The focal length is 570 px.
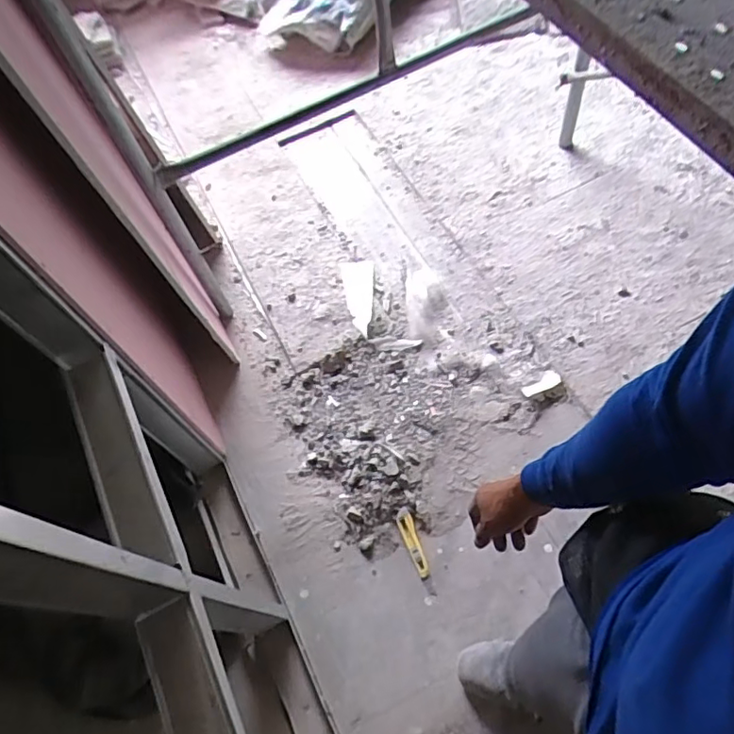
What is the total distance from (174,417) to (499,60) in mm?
1727

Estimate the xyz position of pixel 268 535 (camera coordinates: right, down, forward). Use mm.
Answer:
(-231, 394, 1342)

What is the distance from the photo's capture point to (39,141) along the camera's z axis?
0.882m

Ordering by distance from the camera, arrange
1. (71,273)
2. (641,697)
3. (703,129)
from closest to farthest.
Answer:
1. (641,697)
2. (703,129)
3. (71,273)

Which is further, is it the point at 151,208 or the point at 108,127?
the point at 151,208

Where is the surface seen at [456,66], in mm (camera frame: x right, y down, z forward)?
(326, -1099, 2097)

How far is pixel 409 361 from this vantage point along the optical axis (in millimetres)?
1498

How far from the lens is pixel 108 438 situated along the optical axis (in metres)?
0.833

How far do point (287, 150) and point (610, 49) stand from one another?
133.4cm

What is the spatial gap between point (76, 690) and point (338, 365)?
900mm

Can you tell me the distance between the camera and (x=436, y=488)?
52.88 inches

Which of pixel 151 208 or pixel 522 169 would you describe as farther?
pixel 522 169

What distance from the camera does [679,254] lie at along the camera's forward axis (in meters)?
1.609

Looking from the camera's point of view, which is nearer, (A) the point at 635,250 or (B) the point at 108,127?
(B) the point at 108,127

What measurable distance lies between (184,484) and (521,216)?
120.9cm

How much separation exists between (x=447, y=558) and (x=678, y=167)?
4.564 ft

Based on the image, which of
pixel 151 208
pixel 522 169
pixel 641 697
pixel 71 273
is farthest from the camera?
pixel 522 169

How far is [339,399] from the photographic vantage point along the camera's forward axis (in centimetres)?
147.6

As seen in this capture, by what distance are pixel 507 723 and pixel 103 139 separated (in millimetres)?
1391

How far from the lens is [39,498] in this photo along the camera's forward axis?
1.130m

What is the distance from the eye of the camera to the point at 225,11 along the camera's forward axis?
2.301 metres

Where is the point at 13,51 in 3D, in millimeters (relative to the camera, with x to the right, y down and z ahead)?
(-559, -499, 907)

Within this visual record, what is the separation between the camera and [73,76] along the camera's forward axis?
1.026m
